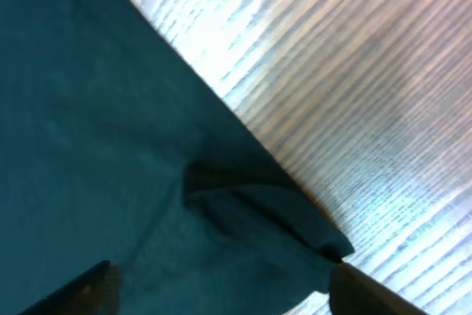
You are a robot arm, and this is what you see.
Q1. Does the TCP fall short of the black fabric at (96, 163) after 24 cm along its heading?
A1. no

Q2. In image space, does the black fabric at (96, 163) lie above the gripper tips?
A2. yes

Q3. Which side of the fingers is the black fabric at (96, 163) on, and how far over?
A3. left: 83 mm

